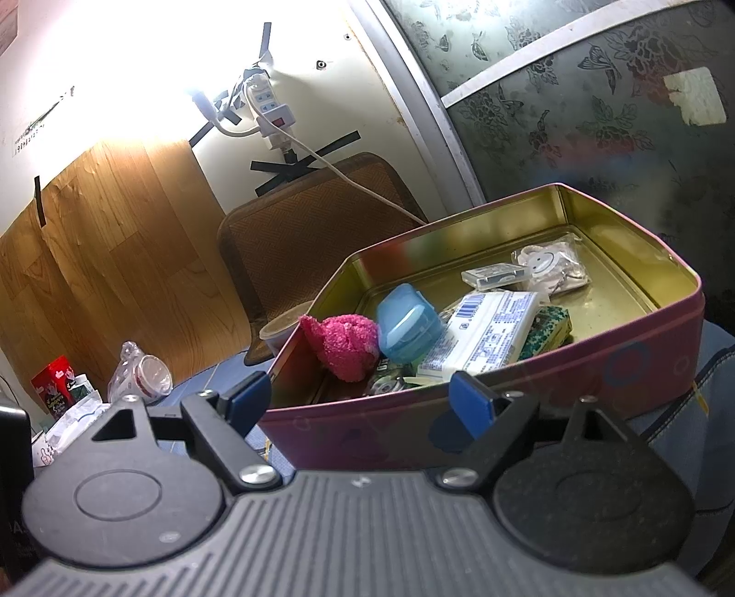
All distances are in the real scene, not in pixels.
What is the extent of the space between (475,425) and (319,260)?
528 mm

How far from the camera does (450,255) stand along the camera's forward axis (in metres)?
0.43

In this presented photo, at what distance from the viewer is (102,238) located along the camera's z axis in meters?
0.56

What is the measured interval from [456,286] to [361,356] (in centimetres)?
16.0

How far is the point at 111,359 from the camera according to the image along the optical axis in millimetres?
623

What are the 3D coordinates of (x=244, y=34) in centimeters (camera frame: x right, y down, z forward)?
(-23.7, -54.7, 53.4)

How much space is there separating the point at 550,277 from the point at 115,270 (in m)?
0.75

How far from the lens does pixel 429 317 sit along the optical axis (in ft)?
0.82

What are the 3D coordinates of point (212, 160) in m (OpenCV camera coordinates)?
(-0.280, -0.261, 0.586)

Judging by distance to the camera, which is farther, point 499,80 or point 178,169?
point 178,169

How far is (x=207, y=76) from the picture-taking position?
0.54 metres

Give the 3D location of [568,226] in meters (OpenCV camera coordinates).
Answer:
(0.262, -0.086, 0.365)

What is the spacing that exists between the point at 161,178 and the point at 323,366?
522mm

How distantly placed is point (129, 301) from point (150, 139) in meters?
0.34

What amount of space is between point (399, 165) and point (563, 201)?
1.237 ft

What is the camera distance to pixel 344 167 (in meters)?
0.60

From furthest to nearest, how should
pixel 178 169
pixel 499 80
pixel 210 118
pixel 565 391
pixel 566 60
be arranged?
pixel 178 169
pixel 210 118
pixel 499 80
pixel 566 60
pixel 565 391

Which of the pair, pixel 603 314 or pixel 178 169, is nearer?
pixel 603 314

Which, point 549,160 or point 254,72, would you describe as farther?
point 254,72

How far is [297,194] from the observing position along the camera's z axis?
1.973 feet

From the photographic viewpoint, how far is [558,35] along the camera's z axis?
248 millimetres

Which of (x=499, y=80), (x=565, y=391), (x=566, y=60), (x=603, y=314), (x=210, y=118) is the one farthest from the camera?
(x=210, y=118)

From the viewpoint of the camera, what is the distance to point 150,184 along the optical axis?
564mm
